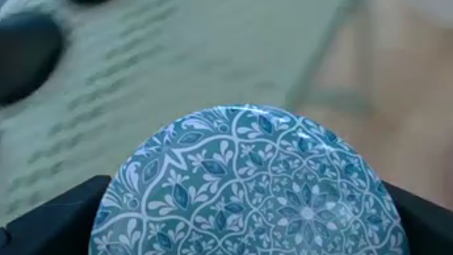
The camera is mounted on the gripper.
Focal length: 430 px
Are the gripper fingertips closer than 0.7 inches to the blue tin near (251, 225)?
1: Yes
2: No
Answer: 2: No
